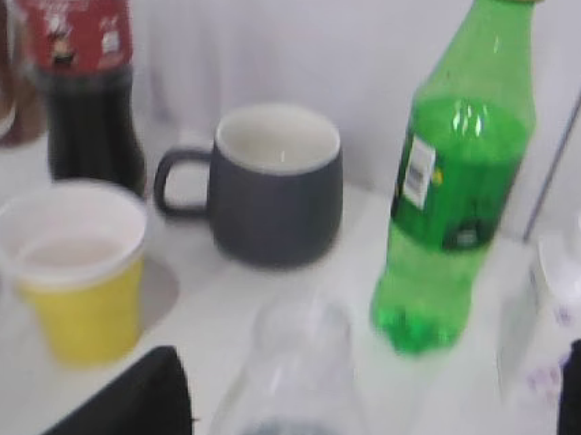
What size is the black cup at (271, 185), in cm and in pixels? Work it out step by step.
Real size ≈ 12.3 cm
Edges: (154, 185), (342, 185)
Apparent size = 342 - 154 = 188 px
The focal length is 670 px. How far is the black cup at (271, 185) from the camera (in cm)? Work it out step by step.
Distance = focal length * real size / apparent size = 670 * 12.3 / 188 = 43.8 cm
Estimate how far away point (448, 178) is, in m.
0.314
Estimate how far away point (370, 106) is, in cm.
50.2
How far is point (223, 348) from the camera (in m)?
0.390
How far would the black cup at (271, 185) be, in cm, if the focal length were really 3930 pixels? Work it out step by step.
Distance = focal length * real size / apparent size = 3930 * 12.3 / 188 = 257.1 cm
